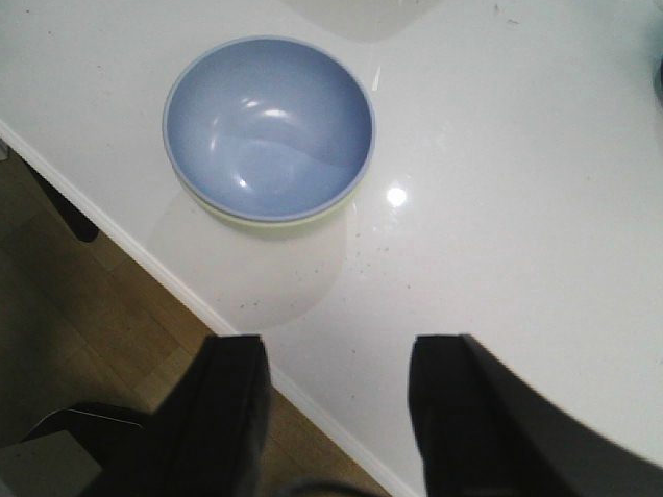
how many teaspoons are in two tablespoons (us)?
there are six teaspoons in two us tablespoons.

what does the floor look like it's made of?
wood or wood-look planks

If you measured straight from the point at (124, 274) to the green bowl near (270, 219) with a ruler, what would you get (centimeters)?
105.4 centimetres

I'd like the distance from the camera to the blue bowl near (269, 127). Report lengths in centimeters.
38.2 centimetres

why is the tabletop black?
the tabletop isn't black, it's white and shiny.

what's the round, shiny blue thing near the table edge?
a bowl

